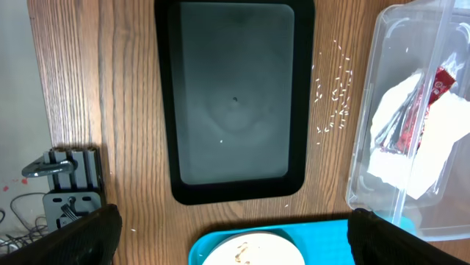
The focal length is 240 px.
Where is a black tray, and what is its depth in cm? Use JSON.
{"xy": [236, 44], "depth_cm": 31.6}
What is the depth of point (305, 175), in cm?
38.6
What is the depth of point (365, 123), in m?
0.371
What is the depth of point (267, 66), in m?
0.330
